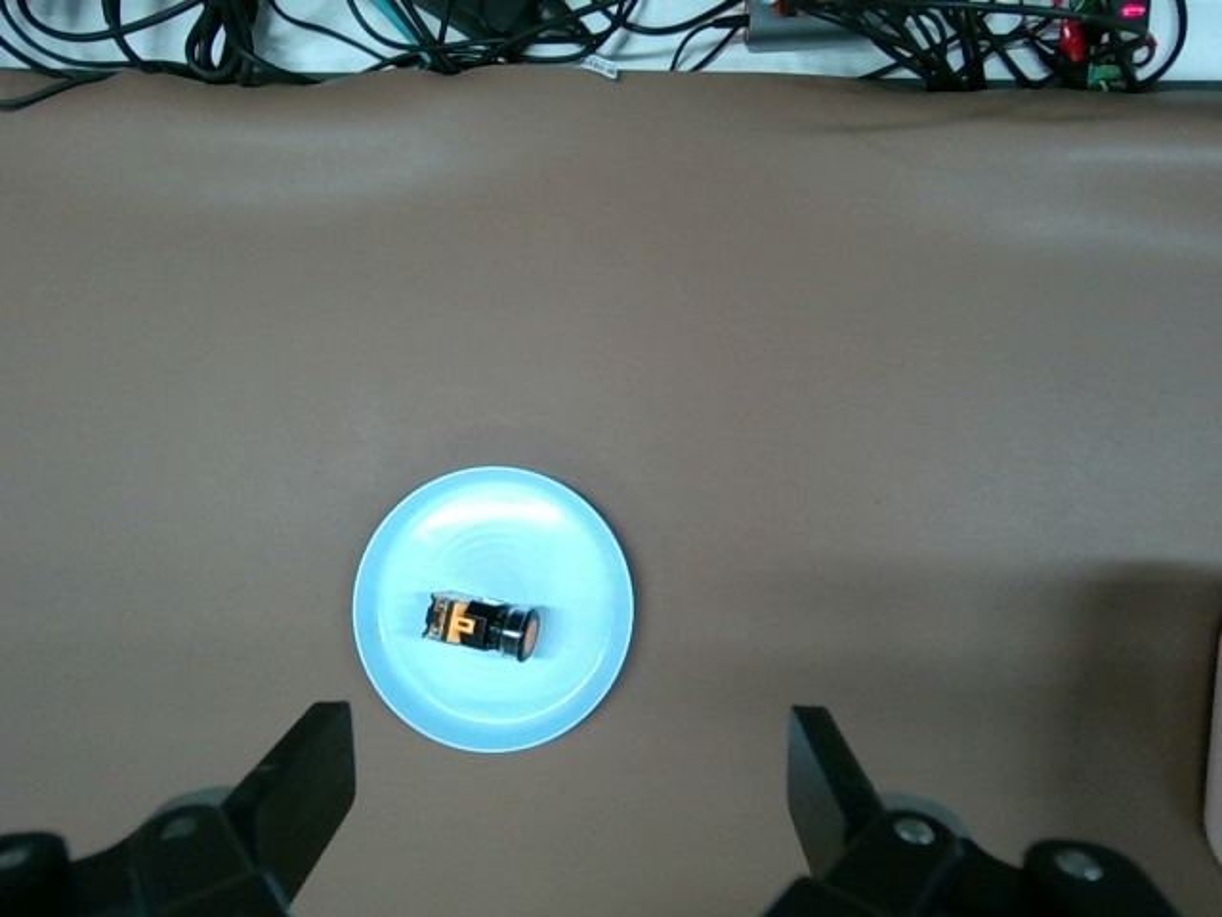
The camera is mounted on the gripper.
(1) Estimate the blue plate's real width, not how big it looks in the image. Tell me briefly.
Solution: My estimate is 186 mm.
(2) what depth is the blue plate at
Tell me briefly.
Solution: Approximately 501 mm.
